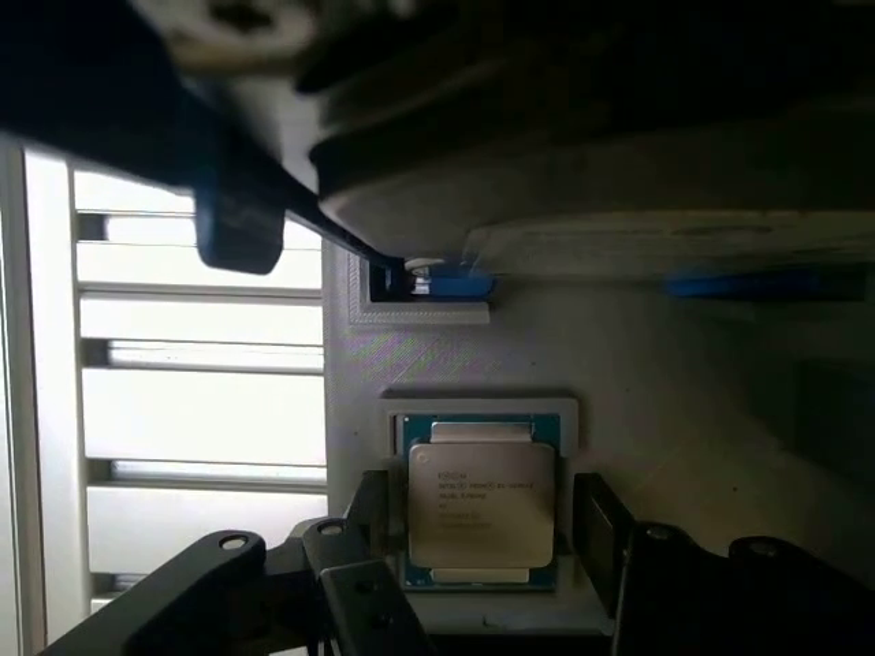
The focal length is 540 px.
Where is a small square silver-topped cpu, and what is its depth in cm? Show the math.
Location: (481, 498)
Edge pixels: (408, 505), (554, 505)
Size in pixels = 554 - 408 = 146 px
Real size ≈ 4.2 cm
Distance = focal length * real size / size in pixels = 540 * 4.2 / 146 = 15.5 cm
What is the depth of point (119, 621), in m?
0.073
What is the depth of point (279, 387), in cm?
17.2
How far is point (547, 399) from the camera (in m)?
0.154
